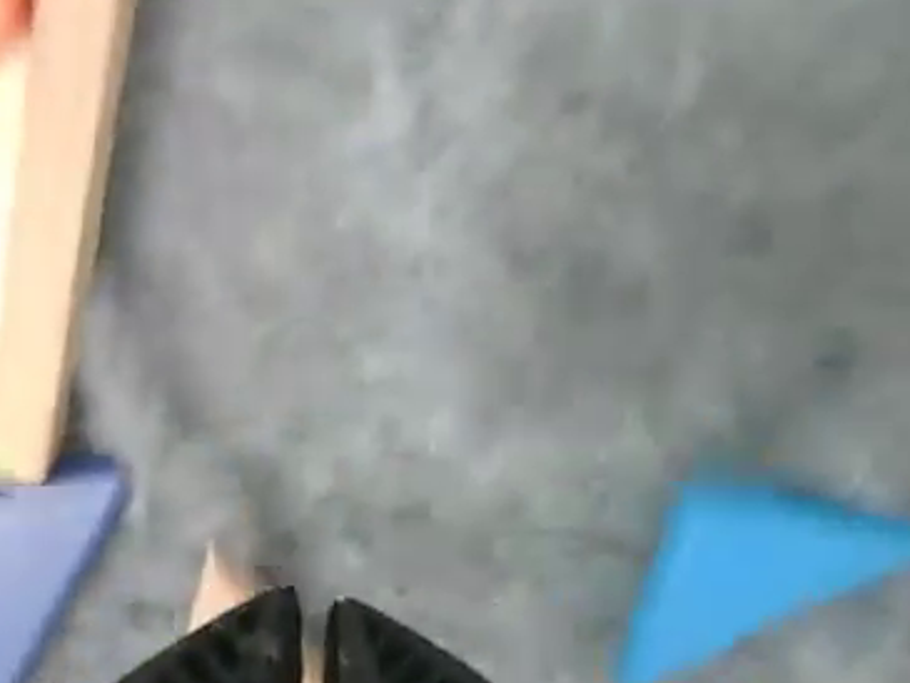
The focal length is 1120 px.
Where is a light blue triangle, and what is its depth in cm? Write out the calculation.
Location: (764, 569)
Edge pixels: (714, 479), (779, 619)
Size in the image = √((779 − 714)² + (619 − 479)²) = 154 px
Physical size ≈ 2.2 cm
Distance = focal length × physical size ÷ size in the image = 1120 × 2.2 ÷ 154 = 16.0 cm
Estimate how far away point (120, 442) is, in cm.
16.2
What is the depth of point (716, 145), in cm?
14.4
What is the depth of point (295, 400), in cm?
15.9
